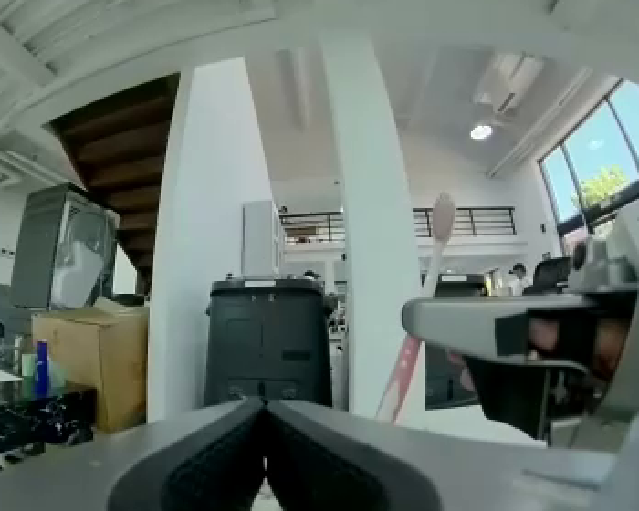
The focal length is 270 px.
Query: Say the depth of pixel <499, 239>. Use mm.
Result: 6301 millimeters
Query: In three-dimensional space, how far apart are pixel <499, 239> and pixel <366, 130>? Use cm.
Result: 671.8 centimeters
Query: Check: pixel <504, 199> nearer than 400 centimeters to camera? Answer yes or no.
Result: No
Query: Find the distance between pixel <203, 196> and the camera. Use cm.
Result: 151.1 centimeters
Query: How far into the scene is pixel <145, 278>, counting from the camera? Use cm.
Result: 303.6 centimeters
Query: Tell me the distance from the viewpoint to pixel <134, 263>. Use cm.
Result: 279.3 centimeters
